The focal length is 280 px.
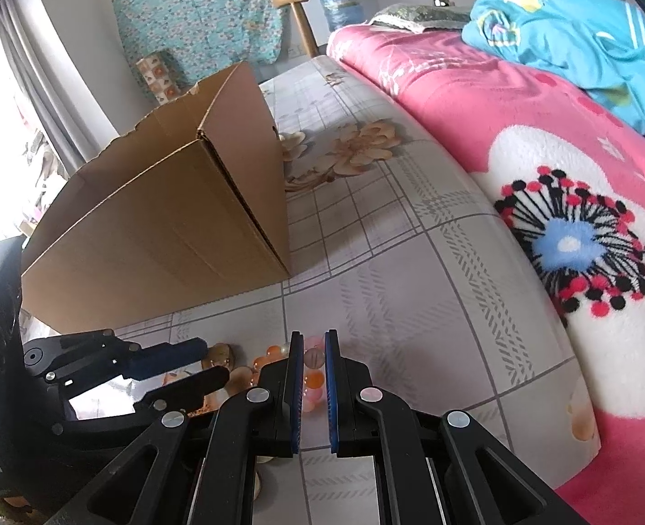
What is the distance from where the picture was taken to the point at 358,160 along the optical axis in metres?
0.222

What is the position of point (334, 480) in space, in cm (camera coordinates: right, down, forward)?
(0.6, 10.4, 10.4)

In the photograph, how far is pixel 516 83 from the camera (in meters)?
0.227

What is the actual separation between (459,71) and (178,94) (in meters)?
1.984

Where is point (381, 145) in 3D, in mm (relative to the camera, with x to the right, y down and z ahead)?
(50, -100, 218)

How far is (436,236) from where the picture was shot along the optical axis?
14.7 cm

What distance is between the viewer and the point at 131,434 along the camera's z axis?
0.062 meters

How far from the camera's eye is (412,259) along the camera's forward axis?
14.8cm

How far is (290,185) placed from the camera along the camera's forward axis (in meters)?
0.248

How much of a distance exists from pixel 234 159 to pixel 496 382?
0.529ft

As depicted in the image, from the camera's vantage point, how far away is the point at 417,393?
0.110m

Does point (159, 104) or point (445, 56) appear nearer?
point (445, 56)

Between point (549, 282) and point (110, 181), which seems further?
point (110, 181)

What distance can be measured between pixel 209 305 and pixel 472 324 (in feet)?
0.565

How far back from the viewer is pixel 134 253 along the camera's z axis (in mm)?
138

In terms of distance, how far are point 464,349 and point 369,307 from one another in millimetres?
56

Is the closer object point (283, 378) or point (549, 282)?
point (283, 378)
